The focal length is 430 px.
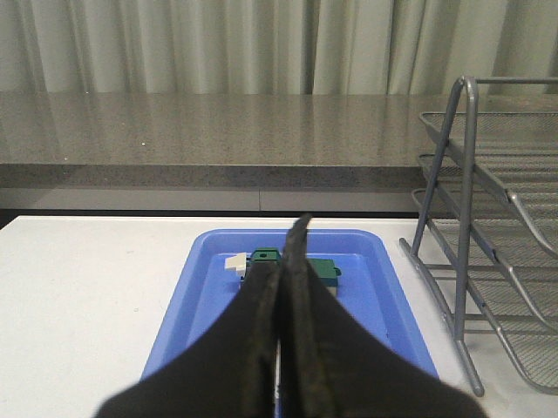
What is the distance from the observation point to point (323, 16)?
114.6cm

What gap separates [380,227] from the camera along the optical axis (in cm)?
69.3

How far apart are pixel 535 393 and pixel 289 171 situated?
0.43 m

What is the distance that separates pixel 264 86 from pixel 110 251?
741mm

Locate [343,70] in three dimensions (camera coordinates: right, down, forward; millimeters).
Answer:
(181, -343, 1227)

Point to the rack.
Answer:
(471,252)

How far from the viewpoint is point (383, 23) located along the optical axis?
114.8 centimetres

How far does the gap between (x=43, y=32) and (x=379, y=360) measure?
1.36 meters

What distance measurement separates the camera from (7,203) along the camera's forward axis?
0.74 meters

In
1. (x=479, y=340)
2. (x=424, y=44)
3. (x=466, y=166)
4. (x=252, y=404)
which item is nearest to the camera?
(x=252, y=404)

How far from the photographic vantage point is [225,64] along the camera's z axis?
1.23 meters

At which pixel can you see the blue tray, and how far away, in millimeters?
(205,288), 542 millimeters

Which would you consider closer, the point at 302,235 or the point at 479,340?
the point at 302,235

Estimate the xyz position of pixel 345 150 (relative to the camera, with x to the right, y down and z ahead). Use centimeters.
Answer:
(11.9, -7.1, 76.9)

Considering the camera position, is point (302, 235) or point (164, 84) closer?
point (302, 235)

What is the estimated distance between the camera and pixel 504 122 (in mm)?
598

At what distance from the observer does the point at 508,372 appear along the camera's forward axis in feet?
1.39

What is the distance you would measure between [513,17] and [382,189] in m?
0.80

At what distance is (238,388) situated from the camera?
6.2 cm
